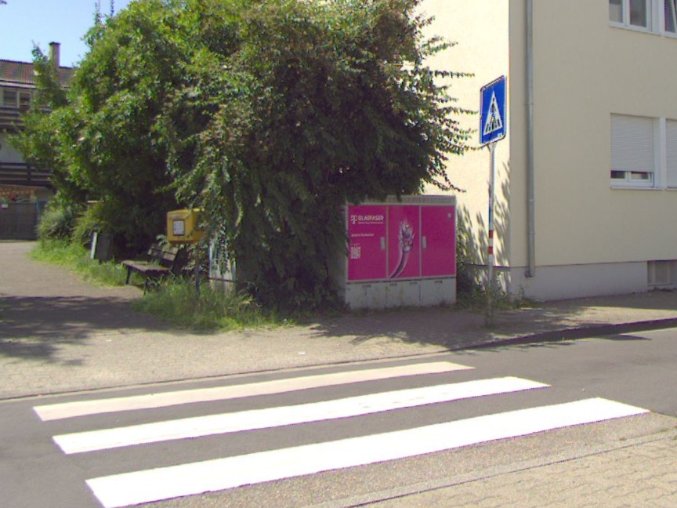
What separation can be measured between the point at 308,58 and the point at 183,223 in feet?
9.98

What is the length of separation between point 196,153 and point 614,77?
7.62m

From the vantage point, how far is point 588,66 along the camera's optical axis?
13211 mm

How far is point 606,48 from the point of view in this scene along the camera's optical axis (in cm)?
1337

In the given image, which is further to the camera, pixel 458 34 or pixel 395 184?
pixel 458 34

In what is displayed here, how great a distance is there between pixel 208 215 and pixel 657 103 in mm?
8754

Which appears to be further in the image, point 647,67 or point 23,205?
point 23,205

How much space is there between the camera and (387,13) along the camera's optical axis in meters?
10.3

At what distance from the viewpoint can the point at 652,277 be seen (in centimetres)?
1468

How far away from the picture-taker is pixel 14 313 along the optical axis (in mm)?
10489

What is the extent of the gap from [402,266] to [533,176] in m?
2.89

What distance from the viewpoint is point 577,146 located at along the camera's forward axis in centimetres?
1315

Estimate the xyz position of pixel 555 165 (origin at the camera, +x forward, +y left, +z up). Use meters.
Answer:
(12.87, -3.65, 1.43)

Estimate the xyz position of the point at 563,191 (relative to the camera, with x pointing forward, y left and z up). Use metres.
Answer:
(13.00, -3.82, 1.02)

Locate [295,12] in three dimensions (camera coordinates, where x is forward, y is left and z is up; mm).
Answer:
(9551, 557, 2930)

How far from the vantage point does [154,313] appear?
10.4 metres

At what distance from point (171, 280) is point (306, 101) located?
3550 millimetres

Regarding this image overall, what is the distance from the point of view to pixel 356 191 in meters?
11.0

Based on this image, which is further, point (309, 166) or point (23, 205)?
point (23, 205)

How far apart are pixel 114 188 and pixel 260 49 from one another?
721 cm

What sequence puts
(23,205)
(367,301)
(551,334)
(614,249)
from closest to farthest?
1. (551,334)
2. (367,301)
3. (614,249)
4. (23,205)

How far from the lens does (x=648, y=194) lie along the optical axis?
14185mm

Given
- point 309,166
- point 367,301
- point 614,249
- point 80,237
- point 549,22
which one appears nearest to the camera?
point 309,166
